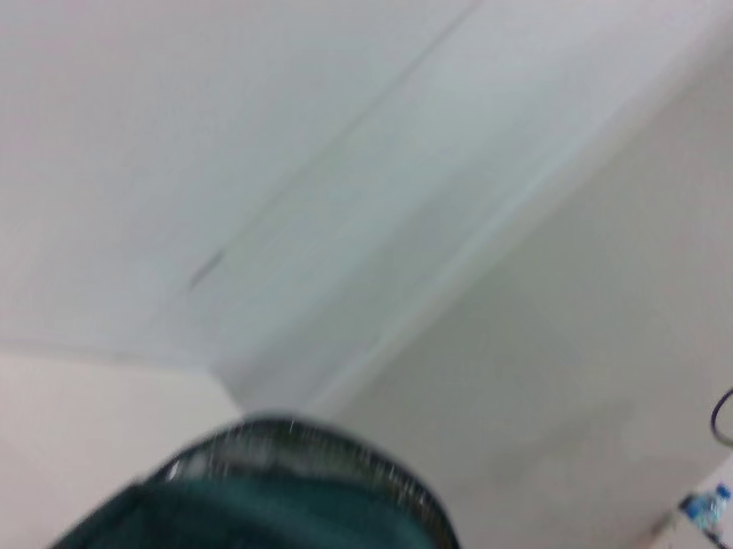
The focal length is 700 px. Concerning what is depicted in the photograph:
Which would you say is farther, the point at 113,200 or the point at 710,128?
the point at 710,128

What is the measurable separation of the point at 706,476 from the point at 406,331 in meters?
0.741

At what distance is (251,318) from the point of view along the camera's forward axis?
817mm

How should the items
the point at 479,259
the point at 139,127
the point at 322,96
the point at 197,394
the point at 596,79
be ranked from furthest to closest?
the point at 479,259 > the point at 596,79 > the point at 197,394 > the point at 322,96 > the point at 139,127

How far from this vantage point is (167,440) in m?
0.654

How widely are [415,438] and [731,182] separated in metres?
0.862

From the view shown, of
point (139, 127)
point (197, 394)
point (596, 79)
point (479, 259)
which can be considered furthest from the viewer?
point (479, 259)

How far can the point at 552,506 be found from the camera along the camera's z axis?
5.080 ft

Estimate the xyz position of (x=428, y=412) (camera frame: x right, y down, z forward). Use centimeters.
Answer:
(15.3, 29.7, 153.8)

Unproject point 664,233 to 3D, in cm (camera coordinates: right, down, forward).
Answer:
(64.4, -9.3, 148.6)

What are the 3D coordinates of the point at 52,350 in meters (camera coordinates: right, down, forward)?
(-0.254, 0.060, 0.582)

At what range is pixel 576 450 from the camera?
1.538 meters

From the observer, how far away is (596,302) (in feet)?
4.940

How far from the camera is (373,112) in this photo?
0.640 m

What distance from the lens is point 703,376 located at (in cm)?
151.4

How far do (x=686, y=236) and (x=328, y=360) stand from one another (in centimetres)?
83.6

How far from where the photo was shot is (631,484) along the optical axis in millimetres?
1540

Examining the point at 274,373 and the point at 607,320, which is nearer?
the point at 274,373

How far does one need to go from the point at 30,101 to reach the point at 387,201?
49.6 centimetres

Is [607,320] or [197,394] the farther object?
[607,320]

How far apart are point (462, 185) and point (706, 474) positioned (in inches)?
39.53

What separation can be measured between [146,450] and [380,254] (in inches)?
17.49

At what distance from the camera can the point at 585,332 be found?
1513 millimetres
